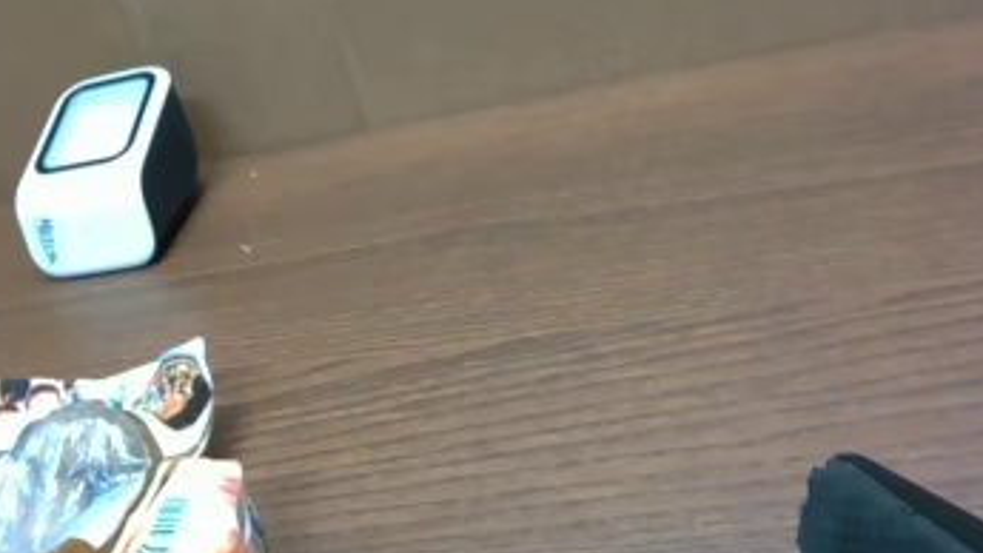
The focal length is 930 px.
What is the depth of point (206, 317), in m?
0.497
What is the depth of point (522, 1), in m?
0.604
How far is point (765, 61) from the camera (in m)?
0.581
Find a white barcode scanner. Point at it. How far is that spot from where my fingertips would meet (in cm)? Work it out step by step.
Where the fingertips would meet: pixel (363, 498), depth ≈ 9.5 cm
White barcode scanner: pixel (109, 181), depth ≈ 55.7 cm
Forward = object depth − fingertip depth = 55.7 − 9.5 = 46.2 cm
Right of the fingertips ≈ -15.4 cm
Down from the fingertips ≈ -2.1 cm
Total distance = √(forward² + right² + down²) = √(46.2² + (-15.4)² + (-2.1)²) = 48.7 cm
